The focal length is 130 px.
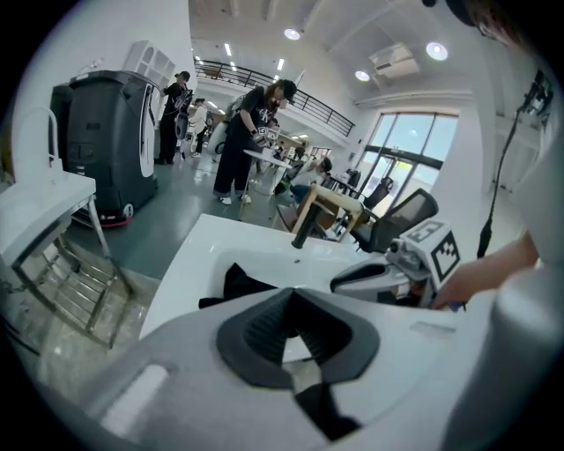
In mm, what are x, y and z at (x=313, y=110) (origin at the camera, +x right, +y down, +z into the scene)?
(1018, -4625, 4423)

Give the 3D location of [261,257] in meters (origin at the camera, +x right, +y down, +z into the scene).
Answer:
(-0.087, 0.110, 0.417)

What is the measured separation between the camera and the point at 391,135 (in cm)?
370.4

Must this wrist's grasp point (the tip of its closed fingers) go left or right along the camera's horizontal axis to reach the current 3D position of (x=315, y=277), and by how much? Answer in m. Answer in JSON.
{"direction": "right", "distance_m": 0.093}

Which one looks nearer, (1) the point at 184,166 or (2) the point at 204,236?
(2) the point at 204,236

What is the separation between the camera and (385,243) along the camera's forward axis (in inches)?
36.82

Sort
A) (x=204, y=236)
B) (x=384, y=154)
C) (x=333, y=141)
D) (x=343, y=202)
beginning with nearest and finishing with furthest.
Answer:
1. (x=204, y=236)
2. (x=343, y=202)
3. (x=384, y=154)
4. (x=333, y=141)

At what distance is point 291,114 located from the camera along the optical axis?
4277mm

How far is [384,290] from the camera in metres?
0.14

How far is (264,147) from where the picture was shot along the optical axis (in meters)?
1.20

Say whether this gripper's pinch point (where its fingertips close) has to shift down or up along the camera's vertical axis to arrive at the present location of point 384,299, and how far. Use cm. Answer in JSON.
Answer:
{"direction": "down", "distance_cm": 4.7}

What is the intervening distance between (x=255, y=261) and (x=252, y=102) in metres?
1.37

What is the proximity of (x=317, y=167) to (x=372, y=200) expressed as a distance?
39.28 inches

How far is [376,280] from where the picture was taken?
156 millimetres

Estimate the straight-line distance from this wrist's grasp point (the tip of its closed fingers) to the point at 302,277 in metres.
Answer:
0.39

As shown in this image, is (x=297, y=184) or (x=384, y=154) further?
(x=384, y=154)

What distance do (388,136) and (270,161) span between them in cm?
557.2

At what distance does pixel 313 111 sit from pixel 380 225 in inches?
230.07

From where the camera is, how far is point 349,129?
5014mm

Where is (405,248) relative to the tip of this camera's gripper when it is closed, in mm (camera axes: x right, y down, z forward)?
(175, -14, 56)

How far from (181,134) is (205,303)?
268.4 centimetres

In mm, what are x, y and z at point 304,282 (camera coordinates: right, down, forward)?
(60, 219, 470)

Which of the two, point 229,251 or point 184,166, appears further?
point 184,166

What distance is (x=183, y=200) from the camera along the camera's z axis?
1202 millimetres

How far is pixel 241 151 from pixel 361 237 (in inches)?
54.63

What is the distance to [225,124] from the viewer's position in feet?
3.85

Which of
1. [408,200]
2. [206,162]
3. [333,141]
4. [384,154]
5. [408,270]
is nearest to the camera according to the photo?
[408,270]
